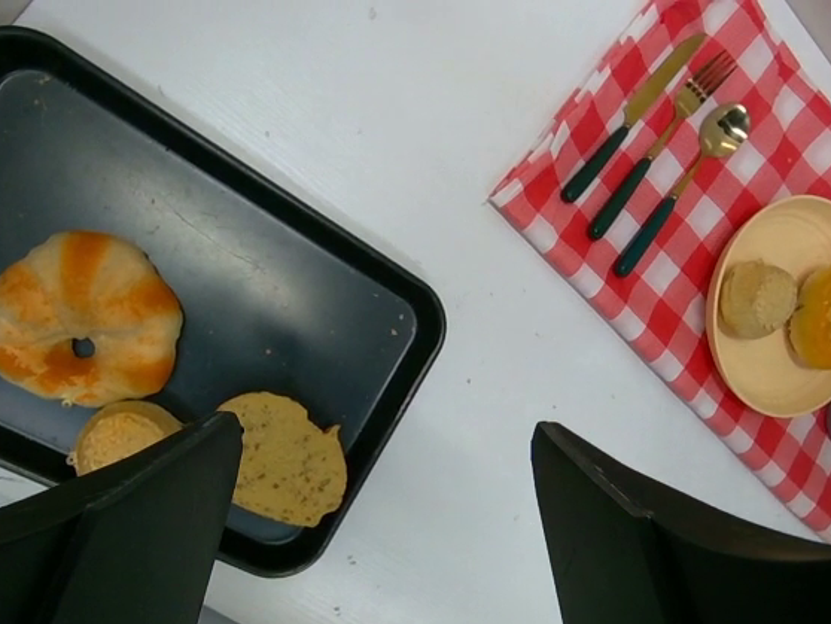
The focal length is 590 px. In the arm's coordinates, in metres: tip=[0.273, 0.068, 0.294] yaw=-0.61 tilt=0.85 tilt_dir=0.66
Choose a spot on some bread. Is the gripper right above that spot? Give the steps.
Bread: pixel (84, 286)
Going straight down, the gripper lands at: (273, 355)
Error right in the picture ≈ -0.111 m
Error up in the picture ≈ 0.045 m
Picture right, in the arm's axes = (cos(yaw), sin(yaw)) = (cos(-0.61), sin(-0.61)) = (0.820, -0.573)
Picture up, in the arm's axes = (-sin(yaw), cos(yaw)) = (0.573, 0.820)
Move = error right · picture right + error up · picture up = -0.111 · (0.820, -0.573) + 0.045 · (0.573, 0.820) = (-0.065, 0.101) m
Target = tip + move = (0.273, 0.068) + (-0.065, 0.101) = (0.208, 0.169) m
Length of the move = √((-0.065)² + 0.101²) = 0.120 m
Lined up (within 0.02 m)? 0.120 ≥ 0.02, so no
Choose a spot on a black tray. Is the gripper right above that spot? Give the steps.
Black tray: pixel (46, 148)
Going straight down, the gripper lands at: (273, 355)
Error right in the picture ≈ -0.137 m
Error up in the picture ≈ 0.132 m
Picture right, in the arm's axes = (cos(yaw), sin(yaw)) = (cos(-0.61), sin(-0.61)) = (0.820, -0.573)
Picture up, in the arm's axes = (-sin(yaw), cos(yaw)) = (0.573, 0.820)
Move = error right · picture right + error up · picture up = -0.137 · (0.820, -0.573) + 0.132 · (0.573, 0.820) = (-0.037, 0.187) m
Target = tip + move = (0.273, 0.068) + (-0.037, 0.187) = (0.236, 0.255) m
Length of the move = √((-0.037)² + 0.187²) = 0.191 m
Lined up (within 0.02 m)? 0.191 ≥ 0.02, so no
